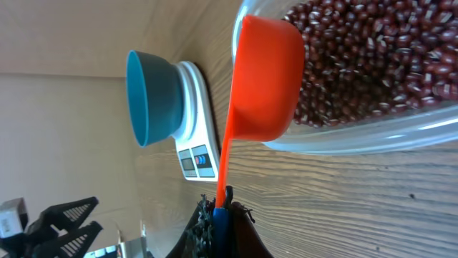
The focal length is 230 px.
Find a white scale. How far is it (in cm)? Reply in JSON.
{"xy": [197, 150], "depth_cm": 40.4}
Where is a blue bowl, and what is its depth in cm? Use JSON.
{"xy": [154, 94], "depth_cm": 34.0}
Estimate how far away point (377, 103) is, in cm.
14.1
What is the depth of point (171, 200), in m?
0.65
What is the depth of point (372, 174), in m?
0.18
